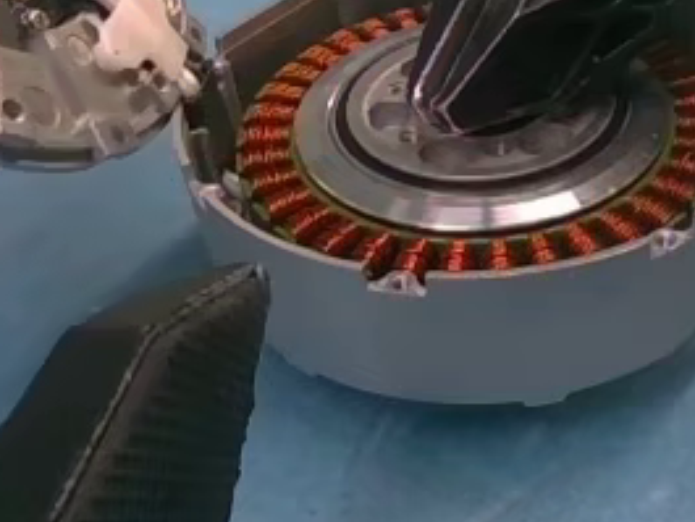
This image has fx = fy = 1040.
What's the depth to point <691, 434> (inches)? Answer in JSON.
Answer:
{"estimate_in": 6.0}
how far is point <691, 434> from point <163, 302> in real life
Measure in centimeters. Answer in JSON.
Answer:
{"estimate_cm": 9.4}
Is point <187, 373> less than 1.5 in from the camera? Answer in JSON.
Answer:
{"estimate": false}
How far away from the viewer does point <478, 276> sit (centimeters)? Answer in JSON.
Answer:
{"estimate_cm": 13.0}
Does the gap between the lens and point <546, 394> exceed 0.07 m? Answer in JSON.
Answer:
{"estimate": true}
